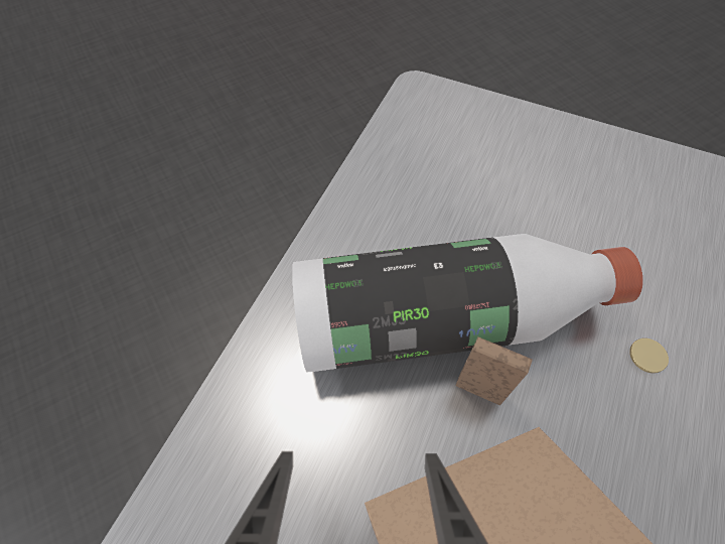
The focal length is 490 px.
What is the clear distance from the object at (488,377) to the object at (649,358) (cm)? About 7.4 centimeters.
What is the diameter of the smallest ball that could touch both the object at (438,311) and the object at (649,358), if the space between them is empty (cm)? About 2.5 centimeters.
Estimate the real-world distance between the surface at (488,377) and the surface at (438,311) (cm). About 4.0 centimeters.
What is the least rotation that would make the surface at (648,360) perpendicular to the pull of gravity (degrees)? About 0 deg.
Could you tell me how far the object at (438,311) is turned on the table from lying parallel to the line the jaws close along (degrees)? About 9 deg.
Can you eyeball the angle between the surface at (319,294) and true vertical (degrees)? About 83 deg.
